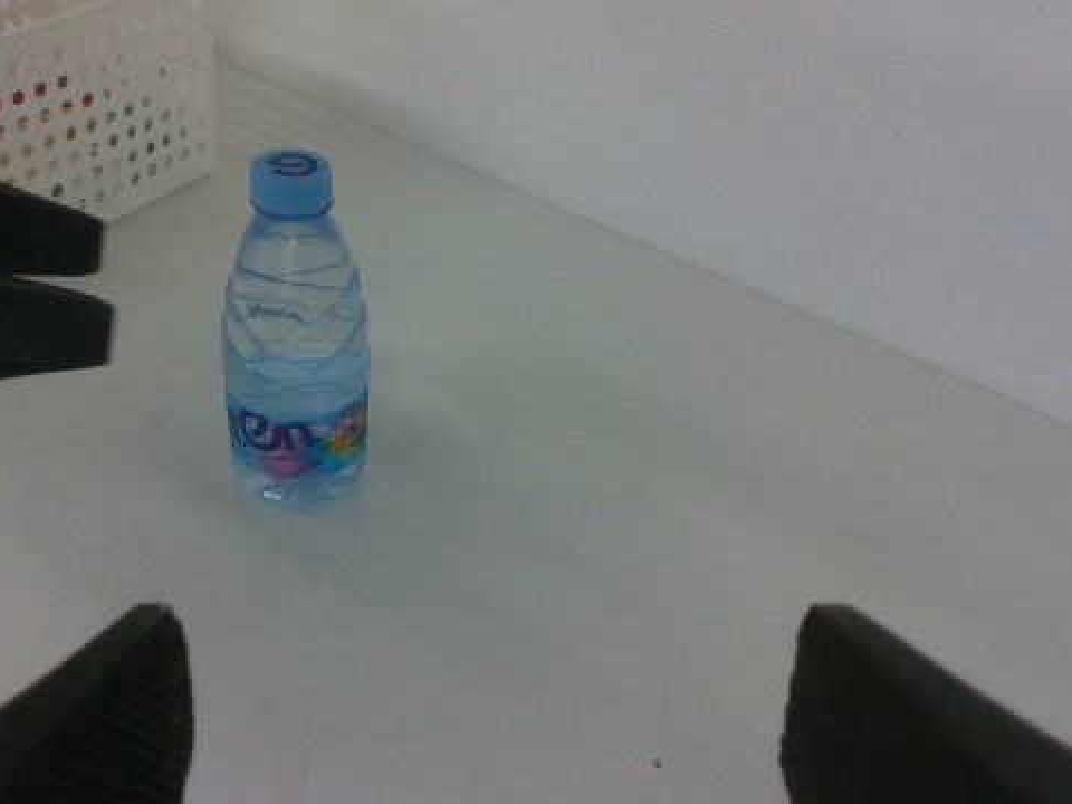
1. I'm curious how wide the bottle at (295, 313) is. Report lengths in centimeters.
About 6.0 cm across.
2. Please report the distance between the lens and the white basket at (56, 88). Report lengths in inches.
The depth is 22.4 in.
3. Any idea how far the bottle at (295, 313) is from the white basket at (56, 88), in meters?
Looks like 0.270 m.
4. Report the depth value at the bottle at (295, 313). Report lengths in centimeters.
Depth: 39.9 cm.
